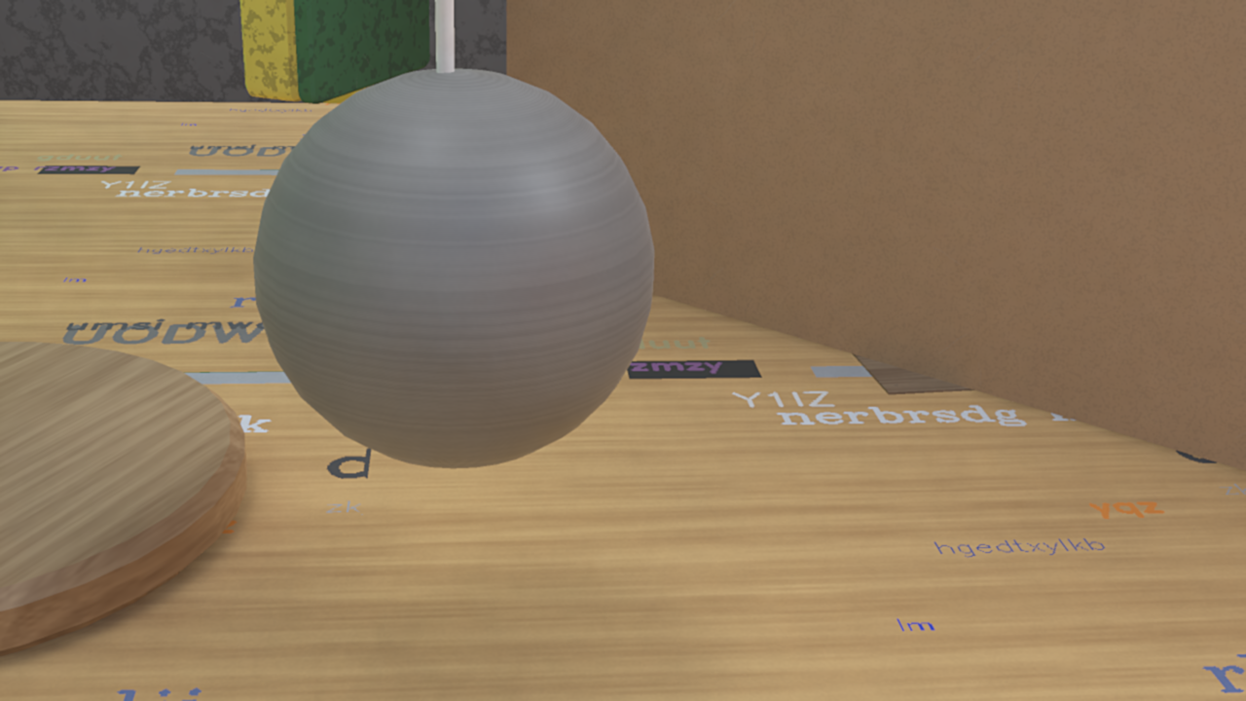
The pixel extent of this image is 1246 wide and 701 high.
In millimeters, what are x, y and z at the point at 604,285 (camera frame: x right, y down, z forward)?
(-3, -10, 228)

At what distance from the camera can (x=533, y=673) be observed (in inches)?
10.71

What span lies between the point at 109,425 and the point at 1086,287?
23.8 cm

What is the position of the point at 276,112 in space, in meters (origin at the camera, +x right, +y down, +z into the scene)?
(-0.160, -0.110, 0.682)

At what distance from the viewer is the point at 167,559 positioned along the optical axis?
29.2 centimetres

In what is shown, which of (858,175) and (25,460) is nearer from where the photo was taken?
(25,460)

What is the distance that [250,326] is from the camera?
0.43 m

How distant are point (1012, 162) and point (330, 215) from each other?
212 mm

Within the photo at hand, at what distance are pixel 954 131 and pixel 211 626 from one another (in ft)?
0.73

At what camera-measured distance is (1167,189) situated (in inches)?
13.88

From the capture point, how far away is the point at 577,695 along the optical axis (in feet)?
0.87

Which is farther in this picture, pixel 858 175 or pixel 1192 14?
pixel 858 175

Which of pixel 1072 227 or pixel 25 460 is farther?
pixel 1072 227

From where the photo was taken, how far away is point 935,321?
403mm

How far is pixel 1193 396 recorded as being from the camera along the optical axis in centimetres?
36.2

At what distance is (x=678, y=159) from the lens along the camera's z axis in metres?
0.44

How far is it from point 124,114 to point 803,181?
0.38 meters

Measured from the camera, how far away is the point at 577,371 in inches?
9.05

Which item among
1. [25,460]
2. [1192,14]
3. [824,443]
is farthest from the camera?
[824,443]

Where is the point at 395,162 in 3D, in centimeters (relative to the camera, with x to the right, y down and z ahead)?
(-3.4, -2.8, 22.0)

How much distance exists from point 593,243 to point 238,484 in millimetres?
131

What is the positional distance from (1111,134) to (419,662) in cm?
20.8

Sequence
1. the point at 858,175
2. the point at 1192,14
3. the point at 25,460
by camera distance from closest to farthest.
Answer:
the point at 25,460 < the point at 1192,14 < the point at 858,175
